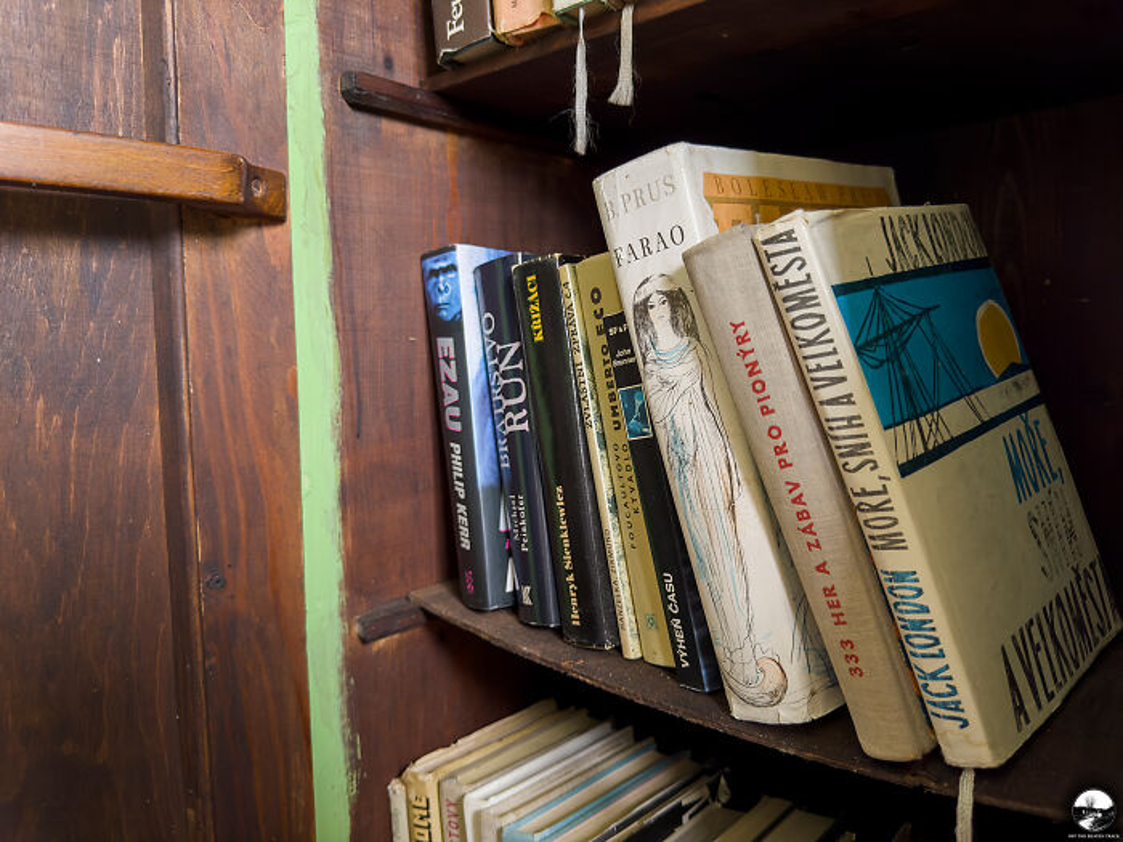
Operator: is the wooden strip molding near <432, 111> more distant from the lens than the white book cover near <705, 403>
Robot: Yes
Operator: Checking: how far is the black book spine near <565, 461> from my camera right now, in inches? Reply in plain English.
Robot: The black book spine near <565, 461> sits 18.9 inches from the camera.
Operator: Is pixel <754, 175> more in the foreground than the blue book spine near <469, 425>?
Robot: Yes
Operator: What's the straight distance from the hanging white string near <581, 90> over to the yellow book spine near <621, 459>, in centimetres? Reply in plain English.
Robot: The vector from the hanging white string near <581, 90> to the yellow book spine near <621, 459> has a length of 16.8 centimetres.
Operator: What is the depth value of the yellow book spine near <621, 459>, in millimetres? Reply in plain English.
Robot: Looking through the camera, the yellow book spine near <621, 459> is about 464 millimetres away.
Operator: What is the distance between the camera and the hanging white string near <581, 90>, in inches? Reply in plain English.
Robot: Relative to the camera, the hanging white string near <581, 90> sits at a depth of 17.9 inches.
